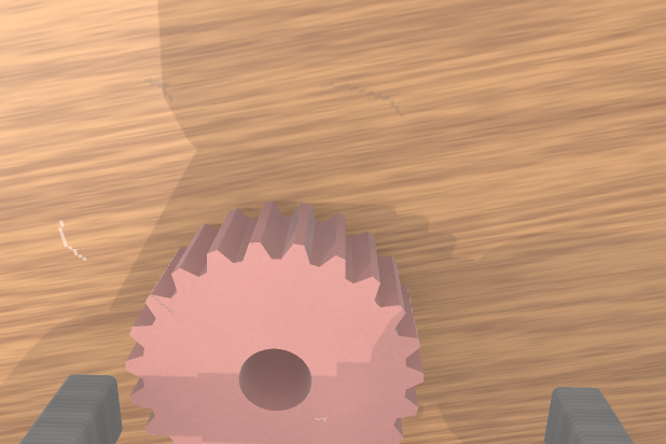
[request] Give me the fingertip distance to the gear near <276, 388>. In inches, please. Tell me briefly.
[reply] The gear near <276, 388> sits 0.6 inches from the gripper's fingertips.
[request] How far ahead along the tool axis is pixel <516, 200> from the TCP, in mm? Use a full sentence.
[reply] The axial distance from the jaws to pixel <516, 200> is 23 millimetres.
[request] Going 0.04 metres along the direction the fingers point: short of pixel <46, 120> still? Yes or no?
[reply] no
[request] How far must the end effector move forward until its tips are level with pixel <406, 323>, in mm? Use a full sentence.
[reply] The axial distance from the jaws to pixel <406, 323> is 5 millimetres.
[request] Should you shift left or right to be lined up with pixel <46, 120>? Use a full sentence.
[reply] Horizontally, pixel <46, 120> is offset from the gripper to the left.
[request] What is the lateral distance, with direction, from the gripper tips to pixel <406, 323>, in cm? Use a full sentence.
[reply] Centering the tool tip on pixel <406, 323> calls for a sideways translation of 1.4 centimetres to the right.
